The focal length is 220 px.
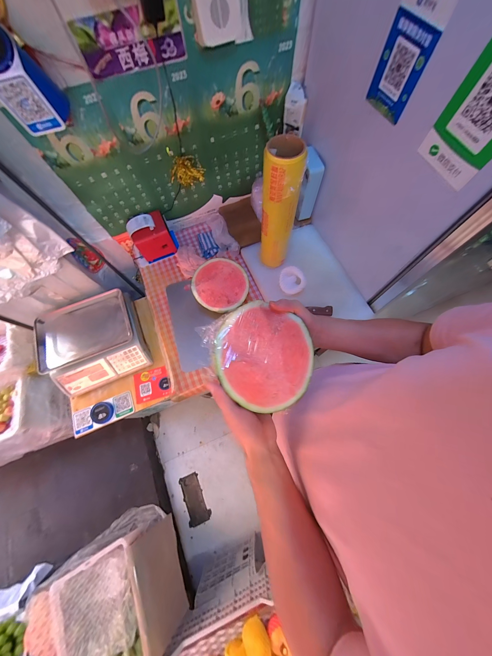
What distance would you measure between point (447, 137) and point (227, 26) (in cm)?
55.5

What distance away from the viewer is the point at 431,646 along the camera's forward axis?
0.436ft

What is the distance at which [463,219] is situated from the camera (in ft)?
1.360

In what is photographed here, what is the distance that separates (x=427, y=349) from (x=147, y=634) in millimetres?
1244

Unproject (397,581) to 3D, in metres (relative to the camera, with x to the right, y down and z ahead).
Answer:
(0.110, 0.184, 0.158)

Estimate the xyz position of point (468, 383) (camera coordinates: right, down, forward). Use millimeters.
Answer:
(211, 53, 207)

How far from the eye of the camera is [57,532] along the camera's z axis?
4.017ft

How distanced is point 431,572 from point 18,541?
6.725ft

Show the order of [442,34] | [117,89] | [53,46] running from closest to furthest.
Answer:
1. [442,34]
2. [53,46]
3. [117,89]

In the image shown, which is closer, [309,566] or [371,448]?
[371,448]

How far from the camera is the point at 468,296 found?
1.468m

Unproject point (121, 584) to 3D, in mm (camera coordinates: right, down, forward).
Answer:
(-426, 878, 745)

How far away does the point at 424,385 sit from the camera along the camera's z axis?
0.236 meters

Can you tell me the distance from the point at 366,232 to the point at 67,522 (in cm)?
204.0

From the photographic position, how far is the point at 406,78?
1.280 feet

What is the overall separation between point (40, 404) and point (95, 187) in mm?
1031

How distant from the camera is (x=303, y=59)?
0.605 metres

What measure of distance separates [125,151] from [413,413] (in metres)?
0.906

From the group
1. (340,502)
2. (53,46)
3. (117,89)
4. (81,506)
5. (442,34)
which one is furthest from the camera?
(81,506)

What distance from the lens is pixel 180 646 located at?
762mm

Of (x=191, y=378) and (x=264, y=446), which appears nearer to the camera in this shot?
(x=264, y=446)

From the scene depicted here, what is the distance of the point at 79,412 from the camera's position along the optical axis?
0.829 m

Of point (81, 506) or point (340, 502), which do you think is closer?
point (340, 502)
